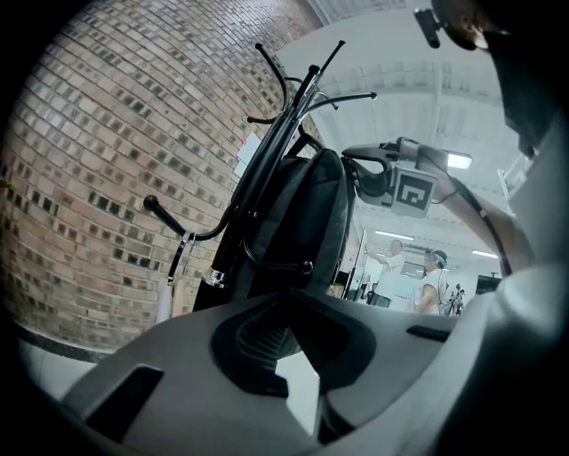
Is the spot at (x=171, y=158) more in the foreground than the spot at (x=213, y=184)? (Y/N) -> Y
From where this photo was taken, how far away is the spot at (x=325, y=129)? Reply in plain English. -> Its depth is about 1.491 metres.
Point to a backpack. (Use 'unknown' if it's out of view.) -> (x=303, y=223)
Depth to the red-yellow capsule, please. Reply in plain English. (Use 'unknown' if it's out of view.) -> unknown
